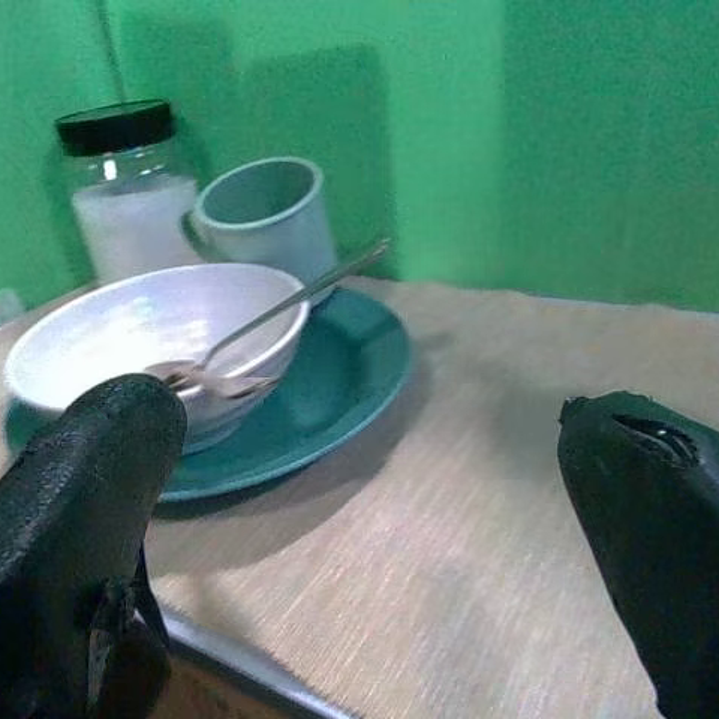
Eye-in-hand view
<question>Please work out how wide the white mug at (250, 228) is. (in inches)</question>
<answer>Approximately 3.1 in</answer>
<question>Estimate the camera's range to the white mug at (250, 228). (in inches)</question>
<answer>Approximately 13.5 in</answer>
